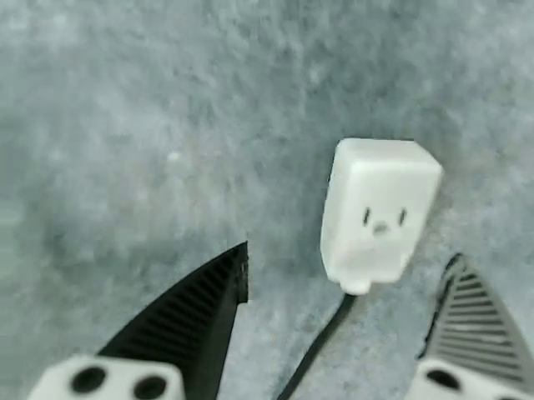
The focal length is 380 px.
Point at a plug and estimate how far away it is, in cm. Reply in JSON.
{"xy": [385, 181], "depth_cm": 11.8}
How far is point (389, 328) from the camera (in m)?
0.187
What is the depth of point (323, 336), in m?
0.188
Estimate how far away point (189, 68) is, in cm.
11.8
